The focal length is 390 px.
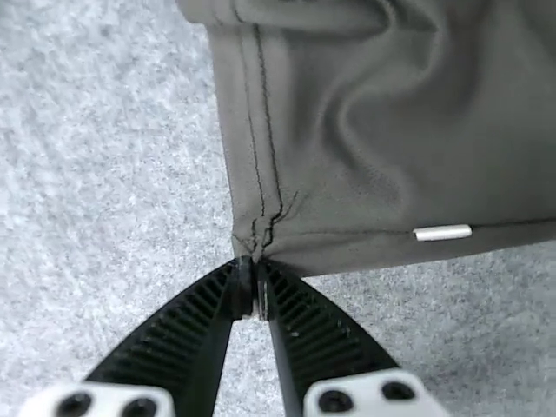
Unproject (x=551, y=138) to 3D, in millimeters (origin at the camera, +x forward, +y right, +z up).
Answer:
(144, 103, 24)

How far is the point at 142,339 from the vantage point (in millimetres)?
91

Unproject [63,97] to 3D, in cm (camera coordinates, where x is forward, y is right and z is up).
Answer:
(15.8, -8.1, 4.2)

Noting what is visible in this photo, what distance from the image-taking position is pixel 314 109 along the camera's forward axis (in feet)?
0.479

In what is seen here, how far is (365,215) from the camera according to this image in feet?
0.510

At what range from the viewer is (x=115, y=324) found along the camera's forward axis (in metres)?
0.192

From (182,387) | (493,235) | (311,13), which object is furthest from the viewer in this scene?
(493,235)

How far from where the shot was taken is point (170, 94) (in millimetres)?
156

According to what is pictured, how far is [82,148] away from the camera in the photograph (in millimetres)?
164

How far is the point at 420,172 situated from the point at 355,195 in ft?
0.084

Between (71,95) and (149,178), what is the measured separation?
1.72 inches

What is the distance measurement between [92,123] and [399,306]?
153 mm

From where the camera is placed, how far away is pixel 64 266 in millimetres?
183

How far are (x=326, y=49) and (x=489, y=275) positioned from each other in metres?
0.119

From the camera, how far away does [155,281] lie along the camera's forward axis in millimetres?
184

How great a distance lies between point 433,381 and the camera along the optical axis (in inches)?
7.50

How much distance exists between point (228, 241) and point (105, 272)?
6.0 centimetres

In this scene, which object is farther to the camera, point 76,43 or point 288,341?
point 76,43

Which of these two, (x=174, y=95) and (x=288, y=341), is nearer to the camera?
(x=288, y=341)

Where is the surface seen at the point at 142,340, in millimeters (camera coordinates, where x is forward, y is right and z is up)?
(90, -28, -31)

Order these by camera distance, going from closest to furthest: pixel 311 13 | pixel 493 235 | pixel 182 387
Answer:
pixel 182 387 < pixel 311 13 < pixel 493 235

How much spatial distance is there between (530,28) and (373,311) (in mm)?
125
